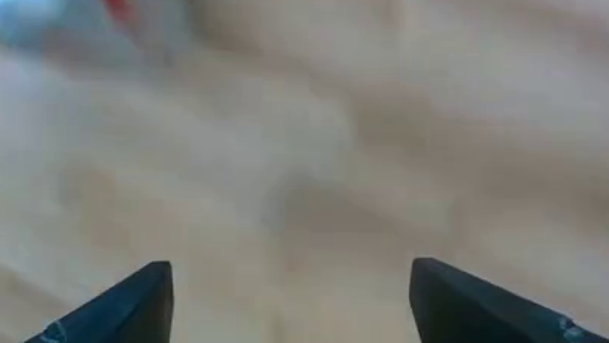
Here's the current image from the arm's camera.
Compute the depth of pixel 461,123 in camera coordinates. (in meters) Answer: 0.265 m.
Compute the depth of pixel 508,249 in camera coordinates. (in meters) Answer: 0.266 m.
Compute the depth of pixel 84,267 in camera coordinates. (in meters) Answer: 0.291 m.
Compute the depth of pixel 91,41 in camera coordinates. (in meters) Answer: 0.283 m.
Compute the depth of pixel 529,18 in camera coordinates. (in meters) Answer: 0.260 m.
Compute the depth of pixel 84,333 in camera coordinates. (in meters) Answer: 0.067 m.
